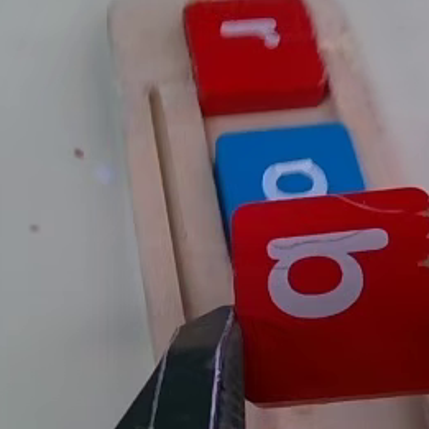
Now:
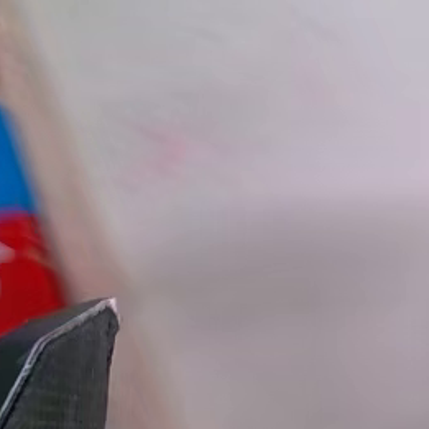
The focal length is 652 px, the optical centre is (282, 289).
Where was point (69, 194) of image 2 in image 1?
hidden
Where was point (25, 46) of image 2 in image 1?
[362, 70]
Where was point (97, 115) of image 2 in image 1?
out of view
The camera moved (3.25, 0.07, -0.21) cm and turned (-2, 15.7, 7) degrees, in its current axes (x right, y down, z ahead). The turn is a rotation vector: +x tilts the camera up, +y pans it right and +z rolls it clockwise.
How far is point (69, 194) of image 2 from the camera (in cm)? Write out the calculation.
Same point in image 1: hidden, so can't triangulate
Depth ≈ 14.3 cm
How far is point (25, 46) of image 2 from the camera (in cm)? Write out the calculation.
Same point in image 1: (362, 70)
Lens distortion: small
With the camera's turn undone = (362, 70) rotated by (2, -15.7, -7) degrees = (153, 45)
Parallax in x = 153 − 25 = 128 px
Pixels from centre = 153 − 282 = -129 px
Depth = (focal length × move right − pixels from centre × move ahead) ÷ parallax = (652 × 3.25 − (-129) × (-0.21)) ÷ 128 = (2119 − 27.09) ÷ 128 = 2091.91 ÷ 128 = 16.3 cm
